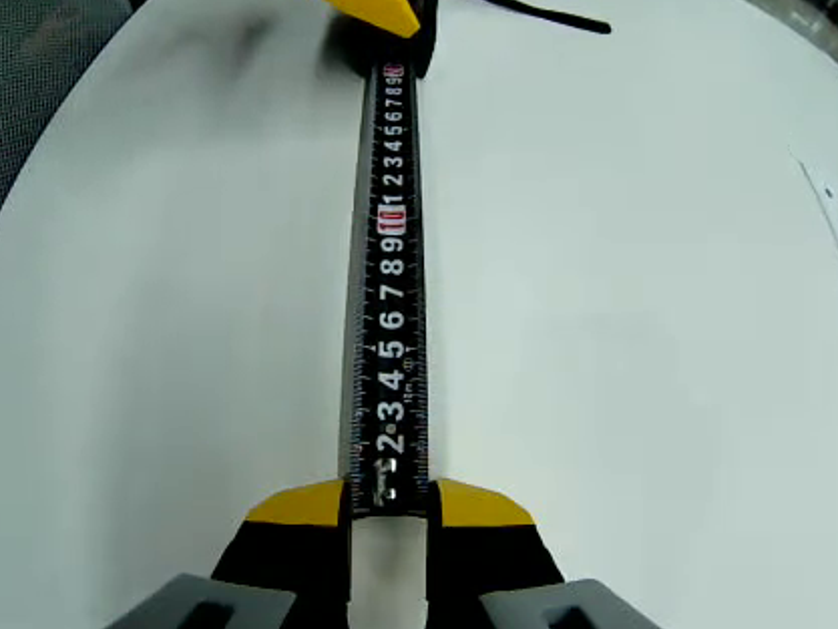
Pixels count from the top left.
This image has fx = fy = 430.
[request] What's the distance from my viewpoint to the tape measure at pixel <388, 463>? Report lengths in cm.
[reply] The tape measure at pixel <388, 463> has a depth from the camera of 11.2 cm.
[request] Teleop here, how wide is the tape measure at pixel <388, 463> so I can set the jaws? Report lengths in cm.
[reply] The estimated width of the tape measure at pixel <388, 463> is 2.2 cm.
